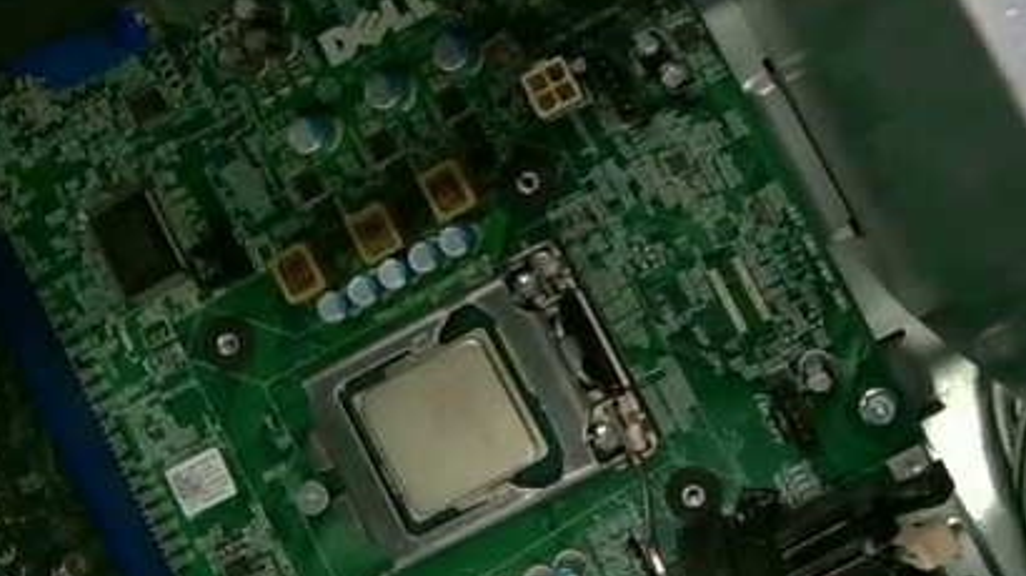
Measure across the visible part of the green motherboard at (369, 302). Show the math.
Physical span ≈ 15.9 cm
Opposite edges: (108, 439), (749, 105)
Span in pixels = √((749 - 108)² + (439 - 105)²) = 723 px
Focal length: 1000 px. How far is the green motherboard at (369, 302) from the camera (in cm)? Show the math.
Depth = focal length · physical span / span in pixels = 1000 · 15.9 / 723 = 22.0 cm
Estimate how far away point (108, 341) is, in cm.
21.8
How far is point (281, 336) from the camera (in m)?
0.216
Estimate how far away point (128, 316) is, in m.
0.218
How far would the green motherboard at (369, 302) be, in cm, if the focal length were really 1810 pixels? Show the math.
Depth = focal length · physical span / span in pixels = 1810 · 15.9 / 723 = 39.8 cm
